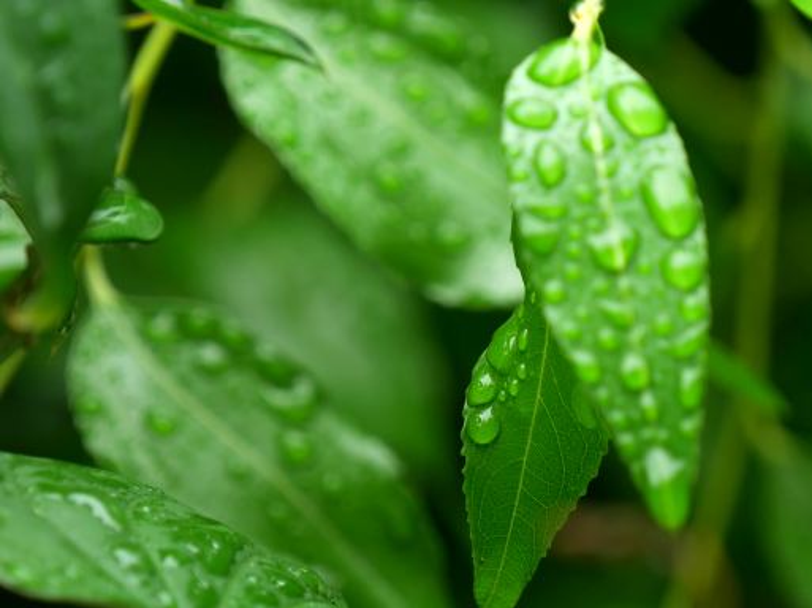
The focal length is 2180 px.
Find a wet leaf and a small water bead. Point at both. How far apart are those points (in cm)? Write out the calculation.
Wet leaf: pixel (613, 254), depth ≈ 20.5 cm
Small water bead: pixel (671, 201), depth ≈ 20.5 cm
Difference in the image plane ≈ 0.7 cm
Depth difference = 20.5 − 20.5 = 0.0 cm
Total distance = √(difference in the image plane² + depth difference²) = √(0.7² + 0.0²) = 0.7 cm
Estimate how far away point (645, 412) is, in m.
0.200
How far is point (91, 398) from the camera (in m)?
0.301
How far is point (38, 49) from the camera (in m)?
0.198
